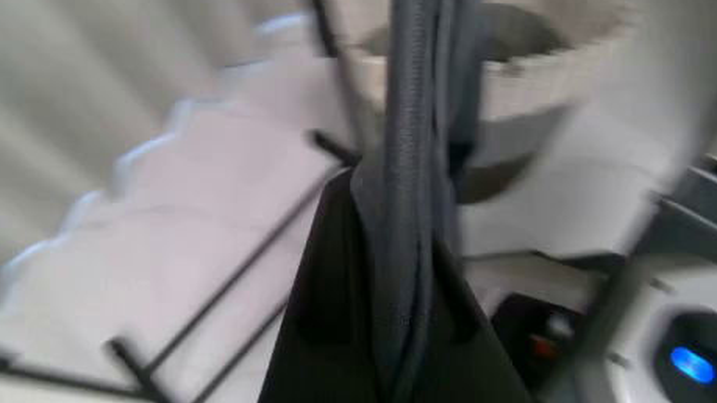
> Is the surface at (264,53) set back farther from the camera than the surface at (89,294)?
Yes.
> Estimate how far from the lens the surface at (606,400) is. Use cm. Round it. Number only.
33
> dist the surface at (606,400) to the surface at (655,272), in cm? Round it. Number only.
10
> For this image, is the surface at (82,174) less than 80 centimetres away from the camera?
No.
> depth of the surface at (681,336)
Use cm. Round it. Number only.
35
> Find the depth of the surface at (655,272). Use cm. Round it. Number only.
36
> How far into the scene is the surface at (130,152), counting from the camera, in cm? Round it. Number only.
139
